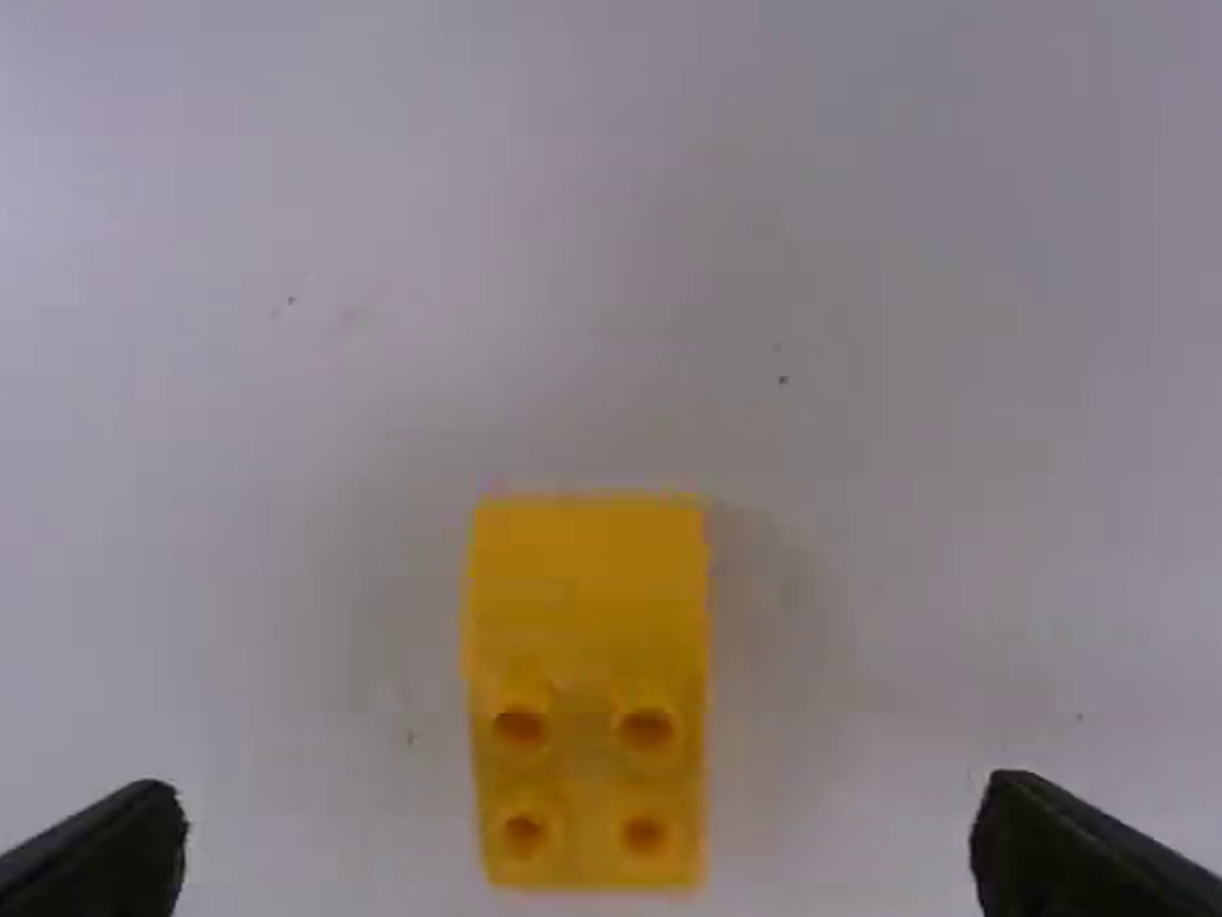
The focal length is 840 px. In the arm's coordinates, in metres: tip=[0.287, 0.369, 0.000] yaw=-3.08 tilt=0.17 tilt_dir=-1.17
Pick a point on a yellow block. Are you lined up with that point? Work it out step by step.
Yellow block: pixel (588, 688)
Where the gripper would land: (589, 786)
Offset right in the picture ≈ 0.000 m
Offset up in the picture ≈ 0.014 m
Picture right, in the arm's axes = (cos(yaw), sin(yaw)) = (cos(-3.08), sin(-3.08)) = (-0.998, -0.062)
Picture up, in the arm's axes = (-sin(yaw), cos(yaw)) = (0.062, -0.998)
Move = offset right × picture right + offset up × picture up = 0.000 × (-0.998, -0.062) + 0.014 × (0.062, -0.998) = (0.001, -0.014) m
Target = tip + move = (0.287, 0.369) + (0.001, -0.014) = (0.288, 0.355) m
Distance to move = √(0.001² + (-0.014)²) = 0.014 m
Lined up (within 0.02 m)? 0.014 < 0.02, so yes
